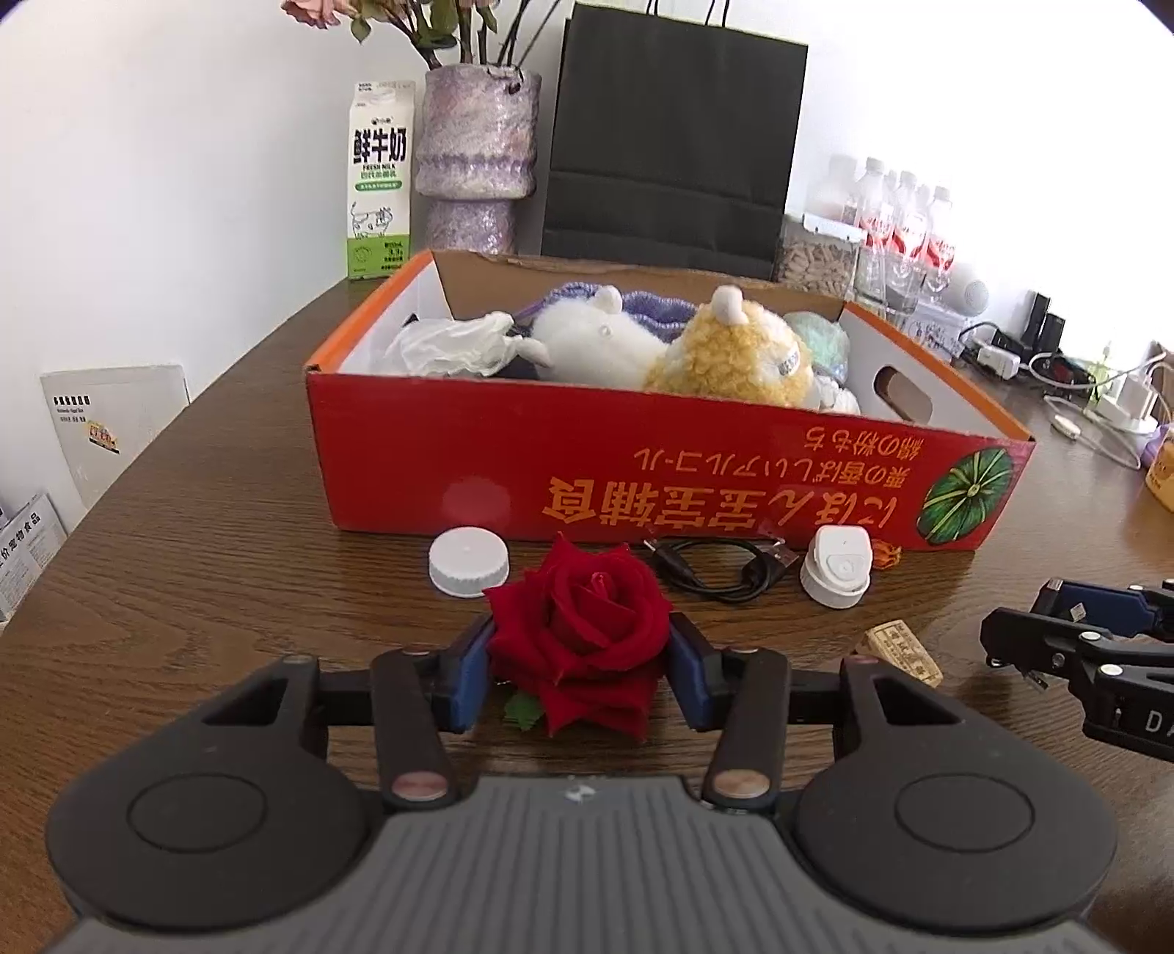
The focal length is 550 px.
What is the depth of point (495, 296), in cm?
38.0
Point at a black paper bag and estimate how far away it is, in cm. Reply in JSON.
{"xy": [674, 120], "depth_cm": 47.1}
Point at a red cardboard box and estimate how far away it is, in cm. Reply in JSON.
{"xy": [417, 455], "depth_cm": 19.0}
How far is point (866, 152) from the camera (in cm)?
56.1
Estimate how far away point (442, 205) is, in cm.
51.9
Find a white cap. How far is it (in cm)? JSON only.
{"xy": [467, 558], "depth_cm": 19.7}
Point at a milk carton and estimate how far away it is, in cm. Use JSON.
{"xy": [381, 111], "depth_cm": 45.6}
